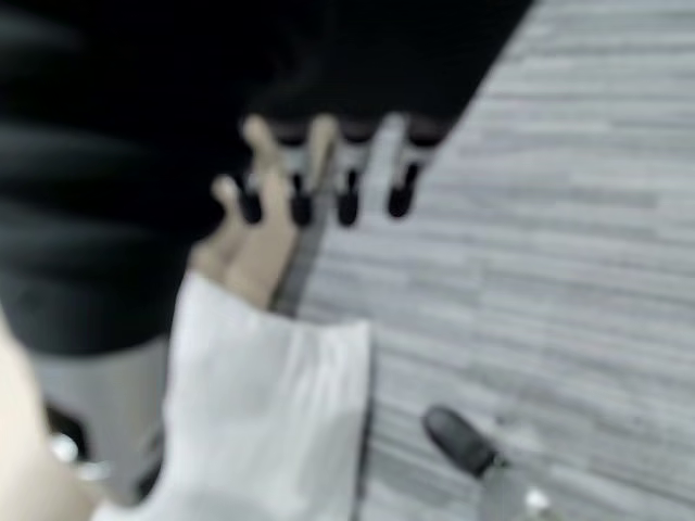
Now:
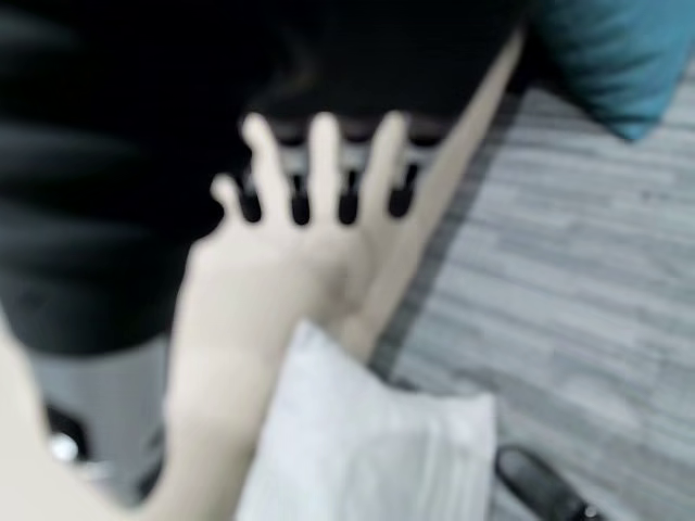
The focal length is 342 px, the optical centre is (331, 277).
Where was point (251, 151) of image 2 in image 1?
on the gripper
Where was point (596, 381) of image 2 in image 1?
[443, 295]
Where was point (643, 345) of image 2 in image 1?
[473, 261]
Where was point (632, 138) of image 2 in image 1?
hidden
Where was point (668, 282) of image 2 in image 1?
[487, 212]
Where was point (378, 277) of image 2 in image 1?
[254, 232]
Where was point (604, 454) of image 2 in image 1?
[453, 347]
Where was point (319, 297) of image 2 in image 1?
hidden
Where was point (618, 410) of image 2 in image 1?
[460, 313]
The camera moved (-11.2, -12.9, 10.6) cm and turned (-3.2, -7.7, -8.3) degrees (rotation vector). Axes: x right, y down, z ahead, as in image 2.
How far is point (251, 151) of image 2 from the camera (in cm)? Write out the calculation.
In image 1: it moves with the camera, so can't triangulate
Depth by eye ≈ 7.1 cm
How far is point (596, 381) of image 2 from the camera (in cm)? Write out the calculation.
In image 1: (443, 295)
Lens distortion: small
With the camera's turn undone = (443, 295) rotated by (3.2, 7.7, 8.3) degrees = (493, 297)
Parallax in x = 493 - 596 = -103 px
Pixels from centre = 493 - 331 = 162 px
Depth = (focal length × move right - pixels from centre × move ahead) / parallax = (342 × (-11.2) - 162 × 10.6) / (-103) = (-3830.4 - 1717.2) / (-103) = -5547.6 / (-103) = 53.9 cm
